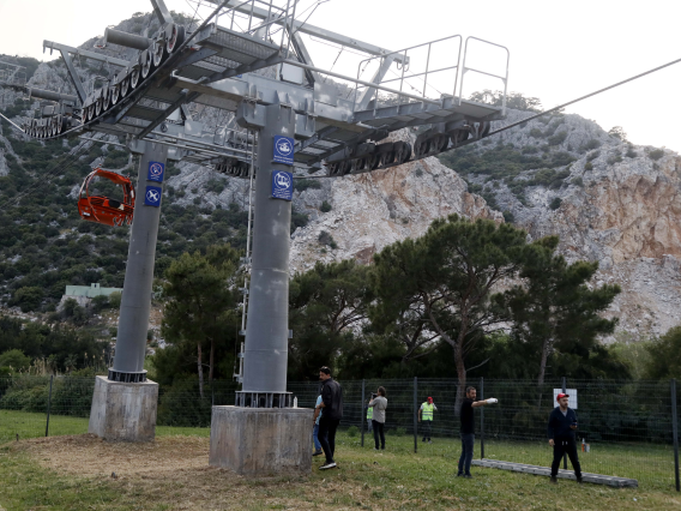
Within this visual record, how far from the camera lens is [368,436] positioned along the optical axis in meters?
20.5

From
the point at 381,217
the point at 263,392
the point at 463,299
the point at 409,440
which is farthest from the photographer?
the point at 381,217

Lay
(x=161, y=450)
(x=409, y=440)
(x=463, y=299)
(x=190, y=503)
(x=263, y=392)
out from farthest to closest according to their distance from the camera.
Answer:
(x=463, y=299) > (x=409, y=440) > (x=161, y=450) > (x=263, y=392) > (x=190, y=503)

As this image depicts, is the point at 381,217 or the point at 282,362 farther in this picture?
the point at 381,217

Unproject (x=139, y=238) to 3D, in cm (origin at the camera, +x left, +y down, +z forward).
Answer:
(516, -45, 1695)

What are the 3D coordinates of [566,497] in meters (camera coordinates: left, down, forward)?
(-3.26, 3.49, 9.40)

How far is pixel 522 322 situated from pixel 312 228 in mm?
45397

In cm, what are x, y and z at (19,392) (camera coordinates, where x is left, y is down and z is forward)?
(1369, 586, 2828)

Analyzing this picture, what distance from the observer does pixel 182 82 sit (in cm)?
1193

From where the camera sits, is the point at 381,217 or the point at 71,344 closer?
the point at 71,344

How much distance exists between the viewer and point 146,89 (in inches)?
485

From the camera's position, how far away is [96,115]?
14.4 m

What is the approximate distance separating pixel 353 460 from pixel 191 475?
12.0 feet

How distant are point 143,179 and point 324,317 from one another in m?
14.1

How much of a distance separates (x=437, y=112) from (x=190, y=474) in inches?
303

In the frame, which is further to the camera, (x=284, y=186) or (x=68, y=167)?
(x=68, y=167)

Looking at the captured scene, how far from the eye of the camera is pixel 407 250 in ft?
90.2

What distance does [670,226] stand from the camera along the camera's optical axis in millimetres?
70231

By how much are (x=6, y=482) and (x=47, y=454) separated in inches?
141

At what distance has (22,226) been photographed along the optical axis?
68616 mm

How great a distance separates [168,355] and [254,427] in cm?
2009

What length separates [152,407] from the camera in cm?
1621

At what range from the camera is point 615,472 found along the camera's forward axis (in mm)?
12683
